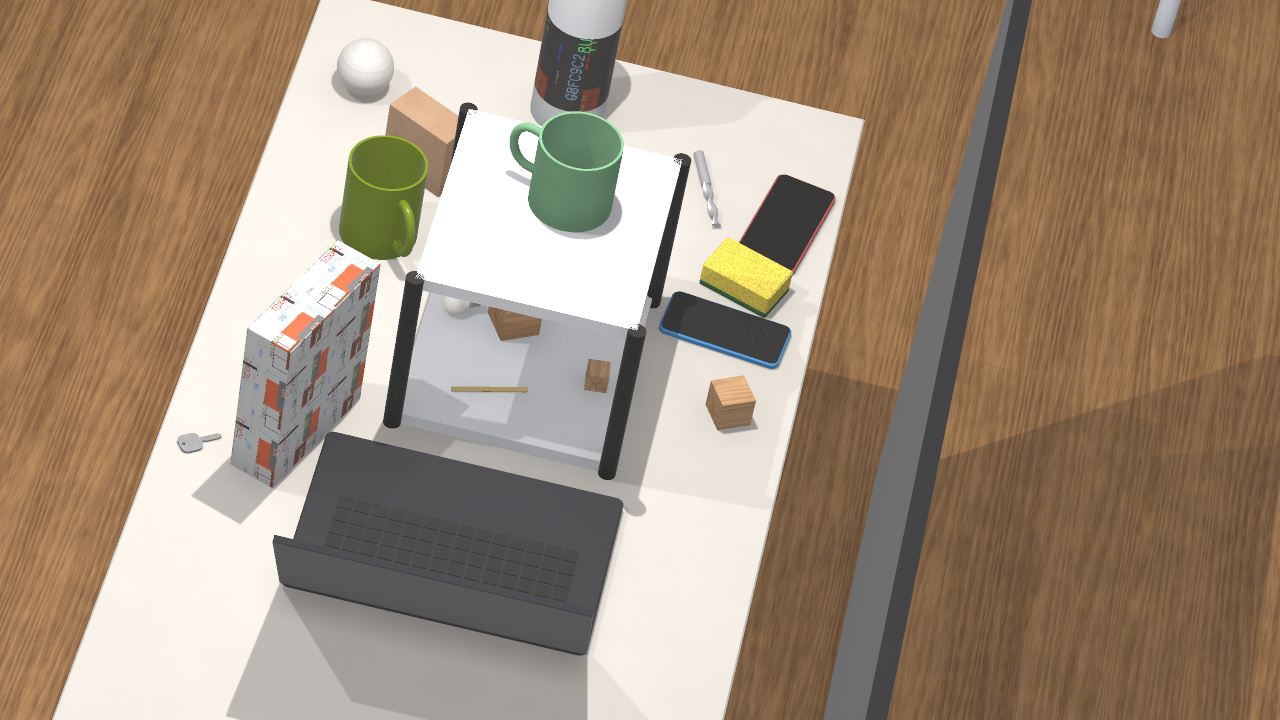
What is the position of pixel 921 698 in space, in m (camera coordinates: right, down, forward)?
(0.347, 0.417, 5.690)

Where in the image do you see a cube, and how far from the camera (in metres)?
(597, 376), 5.080 metres

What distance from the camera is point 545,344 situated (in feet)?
16.850

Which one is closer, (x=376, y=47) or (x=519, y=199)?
(x=519, y=199)

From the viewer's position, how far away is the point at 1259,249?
6.343 meters

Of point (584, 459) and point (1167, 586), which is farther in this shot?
point (1167, 586)

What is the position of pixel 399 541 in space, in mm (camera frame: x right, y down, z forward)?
(-256, 193, 4908)

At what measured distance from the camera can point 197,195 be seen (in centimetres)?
610.9

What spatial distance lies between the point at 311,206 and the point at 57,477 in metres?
0.671

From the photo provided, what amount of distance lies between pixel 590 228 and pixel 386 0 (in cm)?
153.4

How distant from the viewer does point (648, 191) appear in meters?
5.026

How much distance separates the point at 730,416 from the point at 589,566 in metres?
0.280

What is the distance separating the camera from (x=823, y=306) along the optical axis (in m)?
6.139

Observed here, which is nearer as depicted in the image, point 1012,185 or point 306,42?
point 306,42

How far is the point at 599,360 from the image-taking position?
509.6cm

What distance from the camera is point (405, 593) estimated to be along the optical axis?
15.584 ft

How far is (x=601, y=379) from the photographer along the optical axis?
508.3cm

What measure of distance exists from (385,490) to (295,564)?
243 millimetres
